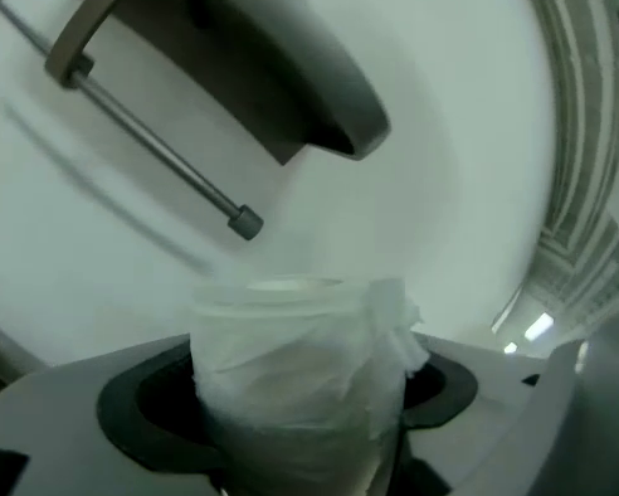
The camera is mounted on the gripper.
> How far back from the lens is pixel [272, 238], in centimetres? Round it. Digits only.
19
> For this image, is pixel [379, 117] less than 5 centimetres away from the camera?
Nope
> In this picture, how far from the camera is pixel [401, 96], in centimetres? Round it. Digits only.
16
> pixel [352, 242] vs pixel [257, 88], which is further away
pixel [352, 242]
